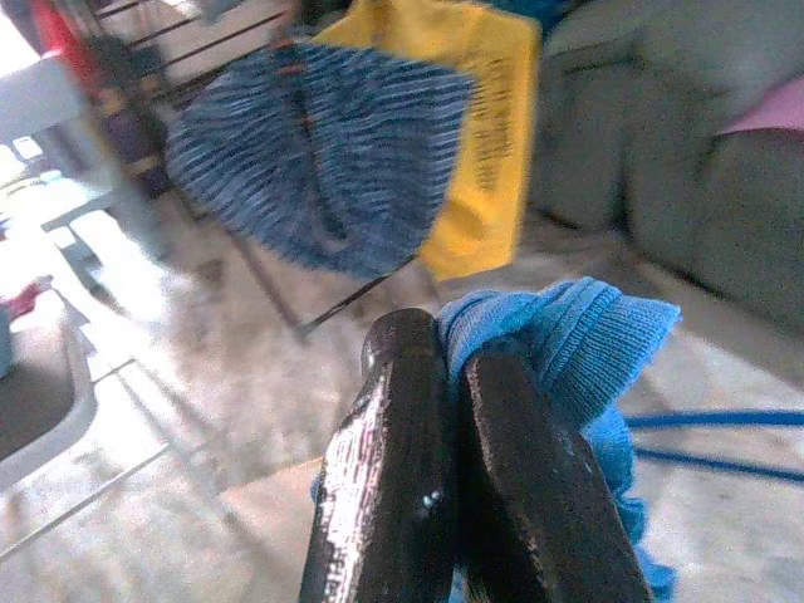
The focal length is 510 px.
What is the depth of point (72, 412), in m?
0.723
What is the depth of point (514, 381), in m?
0.069
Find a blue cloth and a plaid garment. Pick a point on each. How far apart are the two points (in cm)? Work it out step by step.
Blue cloth: at (587, 338), depth ≈ 8.2 cm
Plaid garment: at (324, 160), depth ≈ 67.6 cm
Offset across the image ≈ 23.8 cm
Depth offset = 67.6 - 8.2 = 59.4 cm
Distance = sqrt(offset across the image^2 + depth offset^2) = sqrt(23.8^2 + 59.4^2) = 64.0 cm
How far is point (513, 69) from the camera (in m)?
0.702
